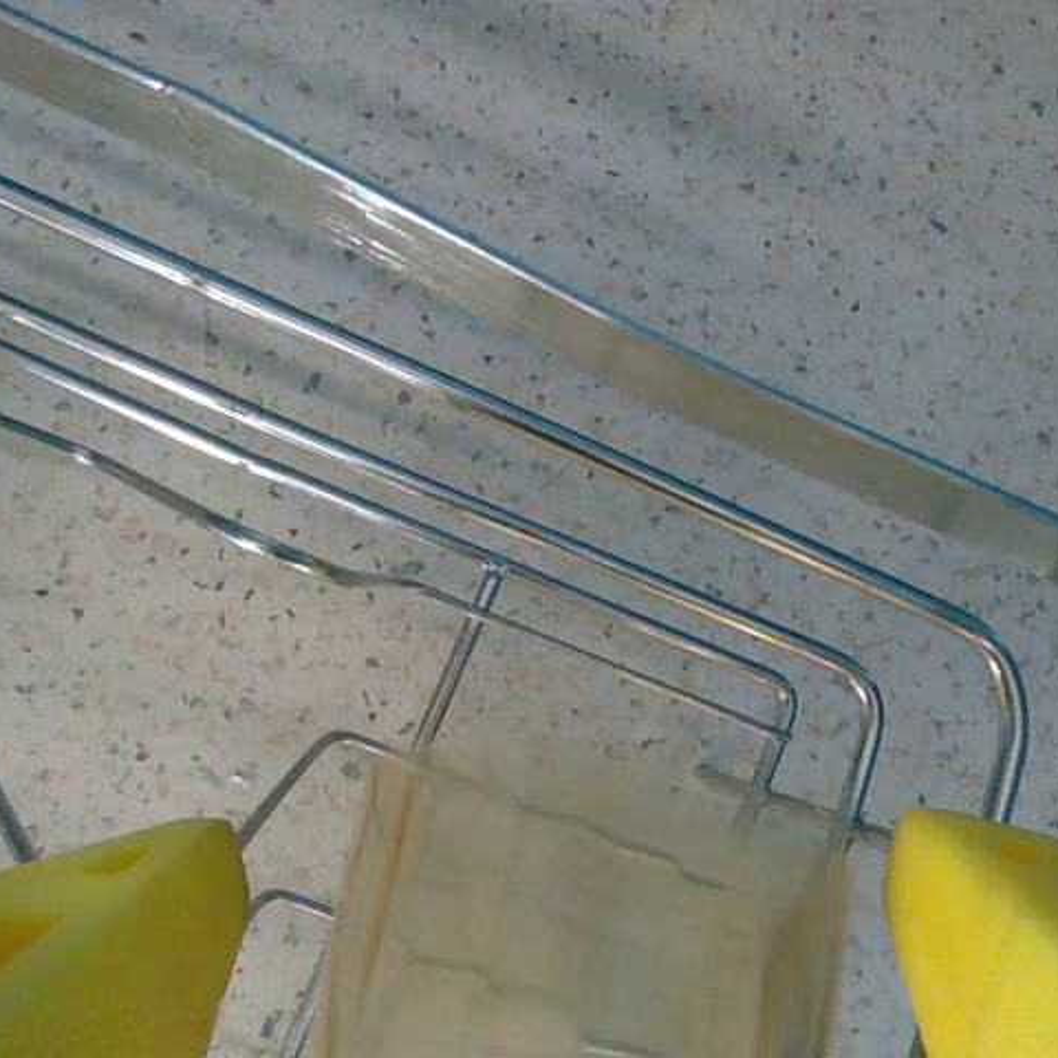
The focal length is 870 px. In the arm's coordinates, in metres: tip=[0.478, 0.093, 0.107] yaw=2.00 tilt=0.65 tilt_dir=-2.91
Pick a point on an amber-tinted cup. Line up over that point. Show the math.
Amber-tinted cup: at (587, 860)
Where the gripper would land: (495, 776)
Offset right in the picture ≈ 0.019 m
Offset up in the picture ≈ -0.018 m
Picture right, in the arm's axes = (cos(yaw), sin(yaw)) = (cos(2.00), sin(2.00)) = (-0.416, 0.909)
Picture up, in the arm's axes = (-sin(yaw), cos(yaw)) = (-0.909, -0.416)
Move = offset right · picture right + offset up · picture up = 0.019 · (-0.416, 0.909) + (-0.018) · (-0.909, -0.416) = (0.008, 0.025) m
Goal = tip + move = (0.478, 0.093) + (0.008, 0.025) = (0.486, 0.118) m
Distance to move = √(0.008² + 0.025²) = 0.026 m
Already lined up (within 0.02 m)? 0.026 ≥ 0.02, so no
